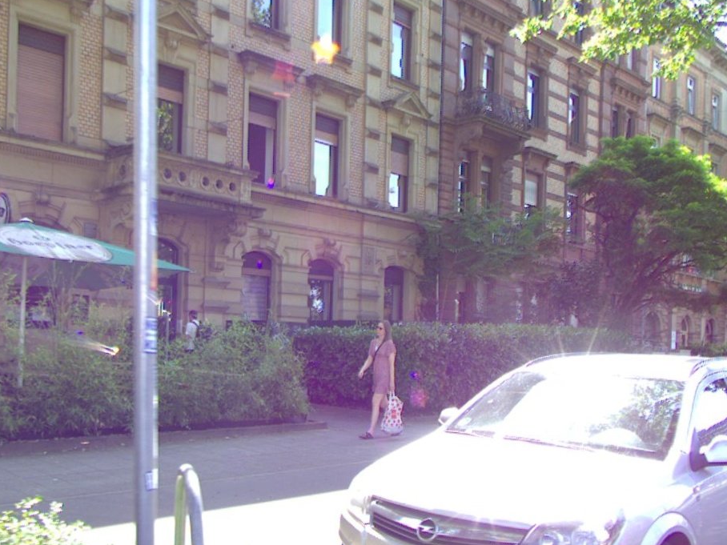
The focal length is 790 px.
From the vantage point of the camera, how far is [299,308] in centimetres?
2073

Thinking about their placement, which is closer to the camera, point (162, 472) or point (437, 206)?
point (162, 472)

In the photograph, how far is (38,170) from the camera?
15326 millimetres

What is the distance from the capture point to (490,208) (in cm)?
2372

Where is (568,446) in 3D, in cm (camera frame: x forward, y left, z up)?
(446, -110, -91)

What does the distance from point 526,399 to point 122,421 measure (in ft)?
20.3

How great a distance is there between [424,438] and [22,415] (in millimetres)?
5851

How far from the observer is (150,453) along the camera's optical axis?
9.19 metres

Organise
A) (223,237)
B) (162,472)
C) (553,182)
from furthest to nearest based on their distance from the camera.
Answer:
1. (553,182)
2. (223,237)
3. (162,472)

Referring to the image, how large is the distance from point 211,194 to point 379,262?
7133 millimetres

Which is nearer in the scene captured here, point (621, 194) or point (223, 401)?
point (223, 401)

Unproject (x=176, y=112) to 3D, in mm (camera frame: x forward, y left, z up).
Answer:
(2147, 507, 418)

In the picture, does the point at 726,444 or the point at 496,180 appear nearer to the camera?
the point at 726,444

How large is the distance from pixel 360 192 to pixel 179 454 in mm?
14376

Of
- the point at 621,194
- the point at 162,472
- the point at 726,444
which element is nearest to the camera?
the point at 726,444

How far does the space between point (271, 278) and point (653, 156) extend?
35.2 feet

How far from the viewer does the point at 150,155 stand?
6.99ft

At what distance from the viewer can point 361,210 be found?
22.5 meters

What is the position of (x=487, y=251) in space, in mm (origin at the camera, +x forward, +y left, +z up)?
(25020, -3650, 562)

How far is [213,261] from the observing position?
1835 cm

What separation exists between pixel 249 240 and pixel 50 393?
34.5ft

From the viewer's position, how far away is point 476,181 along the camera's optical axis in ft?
88.3

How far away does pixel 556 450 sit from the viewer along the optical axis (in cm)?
461
